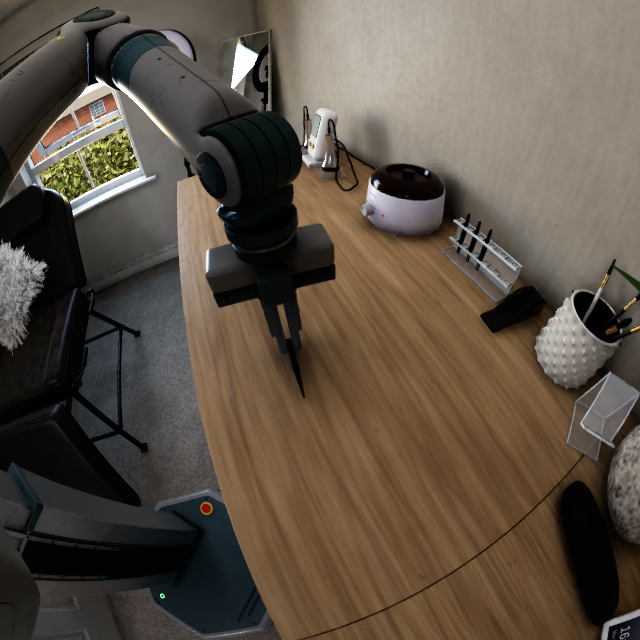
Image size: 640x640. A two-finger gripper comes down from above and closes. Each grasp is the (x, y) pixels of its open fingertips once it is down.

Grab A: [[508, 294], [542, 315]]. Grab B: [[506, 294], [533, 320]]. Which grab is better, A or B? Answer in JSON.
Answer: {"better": "B", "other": "blocked"}

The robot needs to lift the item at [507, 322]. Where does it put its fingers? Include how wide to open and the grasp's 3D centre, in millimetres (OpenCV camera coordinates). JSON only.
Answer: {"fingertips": [[505, 296], [525, 321]], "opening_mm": 61, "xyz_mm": [337, -19, 430]}

